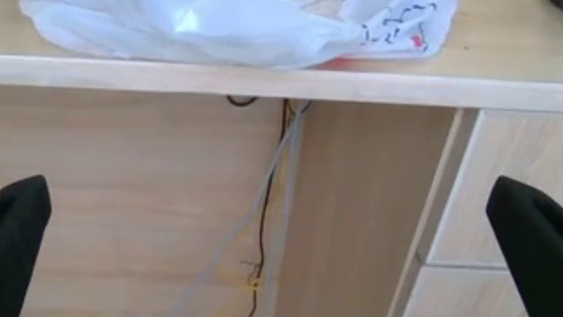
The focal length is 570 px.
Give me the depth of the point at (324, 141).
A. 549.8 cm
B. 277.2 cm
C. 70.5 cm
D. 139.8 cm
C

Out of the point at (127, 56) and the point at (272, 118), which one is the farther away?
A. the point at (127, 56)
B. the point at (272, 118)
B

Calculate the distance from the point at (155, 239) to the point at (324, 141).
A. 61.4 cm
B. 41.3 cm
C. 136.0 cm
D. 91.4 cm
B

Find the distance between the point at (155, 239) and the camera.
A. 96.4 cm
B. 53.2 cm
A

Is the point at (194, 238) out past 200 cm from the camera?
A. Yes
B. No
B

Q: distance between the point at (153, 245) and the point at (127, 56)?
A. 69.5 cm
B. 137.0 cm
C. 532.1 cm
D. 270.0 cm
A

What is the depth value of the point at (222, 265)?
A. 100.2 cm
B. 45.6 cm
A

